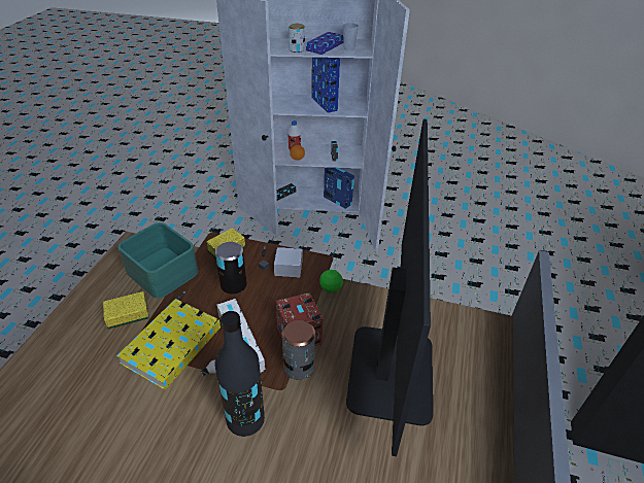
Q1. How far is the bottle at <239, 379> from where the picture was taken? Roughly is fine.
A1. About 811 millimetres

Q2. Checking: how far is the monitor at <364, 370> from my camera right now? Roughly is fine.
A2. About 1044 millimetres

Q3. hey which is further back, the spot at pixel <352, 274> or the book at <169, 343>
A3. The spot at pixel <352, 274>

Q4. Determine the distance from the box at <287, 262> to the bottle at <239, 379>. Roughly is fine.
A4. About 466 millimetres

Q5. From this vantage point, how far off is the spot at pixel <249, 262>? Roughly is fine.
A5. About 1297 millimetres

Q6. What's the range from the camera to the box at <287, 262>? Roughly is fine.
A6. About 1239 millimetres

